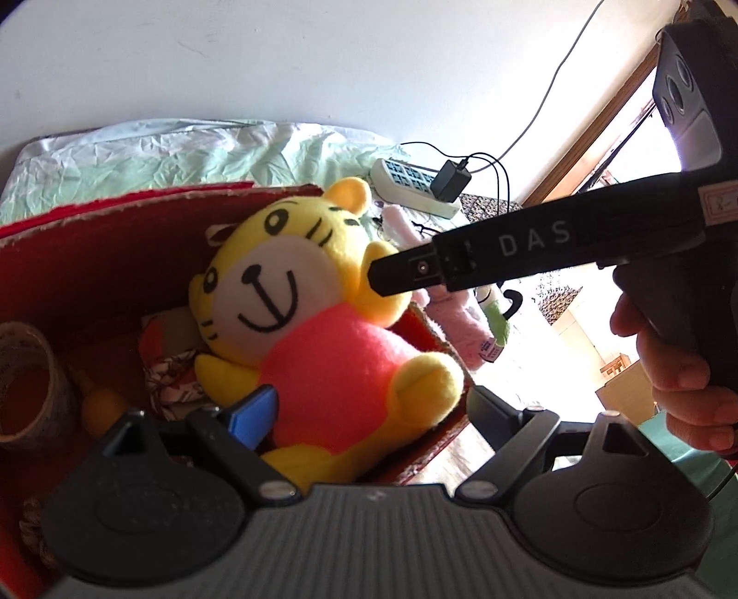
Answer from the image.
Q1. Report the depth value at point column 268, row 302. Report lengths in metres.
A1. 0.178 m

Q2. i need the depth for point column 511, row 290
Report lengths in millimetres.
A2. 400 mm

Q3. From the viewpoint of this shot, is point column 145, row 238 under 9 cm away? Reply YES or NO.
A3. NO

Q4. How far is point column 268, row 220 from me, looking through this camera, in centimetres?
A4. 19.4 cm

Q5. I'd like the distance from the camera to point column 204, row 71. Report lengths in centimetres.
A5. 38.3 cm

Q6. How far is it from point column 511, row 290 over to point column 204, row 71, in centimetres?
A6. 55.0 cm

